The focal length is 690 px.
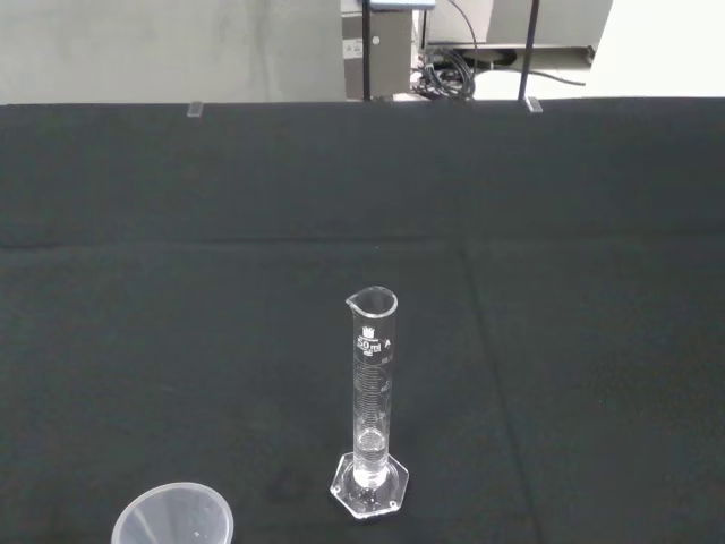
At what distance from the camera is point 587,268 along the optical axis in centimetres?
75.4

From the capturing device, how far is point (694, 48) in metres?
1.417

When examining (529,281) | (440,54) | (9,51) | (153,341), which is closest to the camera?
(153,341)

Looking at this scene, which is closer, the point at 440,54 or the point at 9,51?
the point at 9,51

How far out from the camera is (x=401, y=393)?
618 millimetres

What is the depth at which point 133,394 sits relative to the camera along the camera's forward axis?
61.3cm

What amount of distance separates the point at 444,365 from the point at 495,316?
87mm

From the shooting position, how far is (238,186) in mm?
865

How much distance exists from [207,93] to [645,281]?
159.8cm

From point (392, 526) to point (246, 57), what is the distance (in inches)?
67.40

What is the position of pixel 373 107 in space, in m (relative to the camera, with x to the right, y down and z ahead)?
(0.011, -0.247, 1.029)

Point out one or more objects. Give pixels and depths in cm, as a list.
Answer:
- graduated cylinder (370, 409): 46.8 cm
- funnel (173, 523): 41.2 cm

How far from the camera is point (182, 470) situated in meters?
0.555

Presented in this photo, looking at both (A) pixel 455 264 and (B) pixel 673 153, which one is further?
(B) pixel 673 153

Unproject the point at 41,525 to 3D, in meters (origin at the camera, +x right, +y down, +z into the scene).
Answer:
(-0.241, 0.187, 0.518)

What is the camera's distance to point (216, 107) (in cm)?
102.0

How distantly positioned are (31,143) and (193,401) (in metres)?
0.524

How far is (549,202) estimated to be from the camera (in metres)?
0.849
